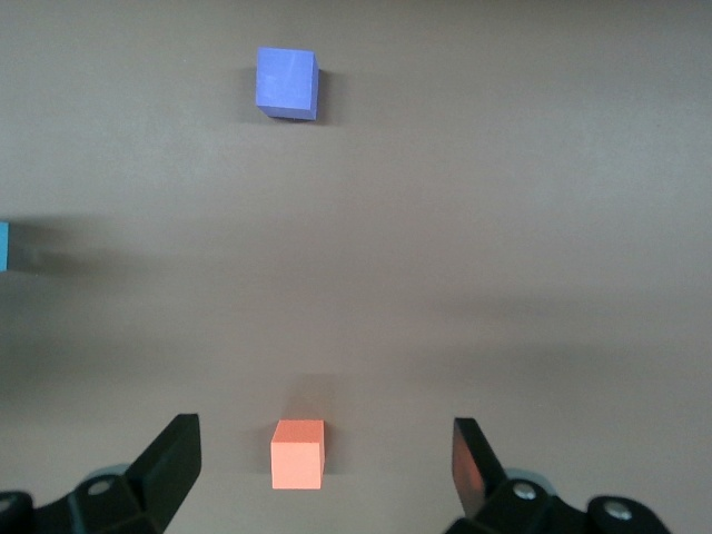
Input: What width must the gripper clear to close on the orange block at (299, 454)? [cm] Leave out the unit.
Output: 6.6
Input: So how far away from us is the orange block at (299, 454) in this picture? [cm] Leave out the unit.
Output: 52.9
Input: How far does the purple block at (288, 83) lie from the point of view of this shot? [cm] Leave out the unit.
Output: 46.2
